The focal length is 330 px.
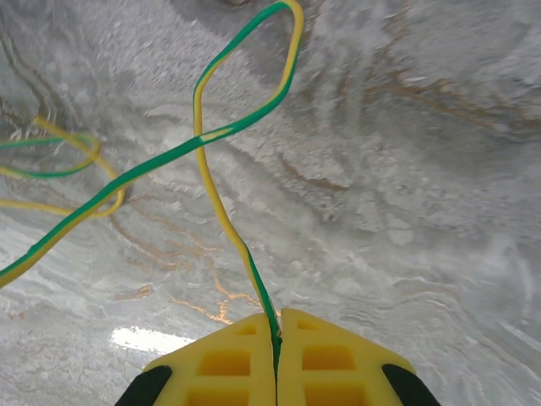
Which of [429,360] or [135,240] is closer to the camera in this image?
[429,360]

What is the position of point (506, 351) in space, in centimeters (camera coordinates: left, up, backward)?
(-11.2, -7.1, -15.6)

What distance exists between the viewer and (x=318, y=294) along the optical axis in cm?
17.1

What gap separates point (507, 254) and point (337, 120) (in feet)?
0.34

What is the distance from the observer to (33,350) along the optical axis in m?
0.20

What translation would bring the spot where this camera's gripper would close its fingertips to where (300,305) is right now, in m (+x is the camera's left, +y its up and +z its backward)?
(-0.014, -0.018, -0.079)

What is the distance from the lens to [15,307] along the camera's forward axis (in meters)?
0.20

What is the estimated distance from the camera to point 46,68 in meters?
0.20

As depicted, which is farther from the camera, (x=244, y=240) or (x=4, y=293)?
(x=4, y=293)

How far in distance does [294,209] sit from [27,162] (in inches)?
6.51

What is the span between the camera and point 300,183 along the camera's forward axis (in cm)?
17.2

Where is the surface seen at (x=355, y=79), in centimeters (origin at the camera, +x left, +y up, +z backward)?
(-4.3, 6.3, -16.8)

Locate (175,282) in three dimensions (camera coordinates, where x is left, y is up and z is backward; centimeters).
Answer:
(5.4, -4.4, -18.3)

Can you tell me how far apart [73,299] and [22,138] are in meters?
0.10

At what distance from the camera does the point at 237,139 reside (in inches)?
7.00

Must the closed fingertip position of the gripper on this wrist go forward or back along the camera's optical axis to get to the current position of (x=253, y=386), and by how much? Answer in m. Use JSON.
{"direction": "back", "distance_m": 0.036}

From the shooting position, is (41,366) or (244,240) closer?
(244,240)

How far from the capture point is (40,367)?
0.20 m

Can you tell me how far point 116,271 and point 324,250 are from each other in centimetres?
11.9

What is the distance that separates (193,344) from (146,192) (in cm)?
13.1

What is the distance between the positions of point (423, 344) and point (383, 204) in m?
0.07

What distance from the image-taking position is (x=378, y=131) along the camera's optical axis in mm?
166

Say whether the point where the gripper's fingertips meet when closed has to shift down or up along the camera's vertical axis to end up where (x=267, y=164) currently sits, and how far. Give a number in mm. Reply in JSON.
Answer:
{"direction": "up", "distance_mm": 56}

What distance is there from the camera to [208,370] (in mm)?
69

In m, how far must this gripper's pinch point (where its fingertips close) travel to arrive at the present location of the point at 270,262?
0.08
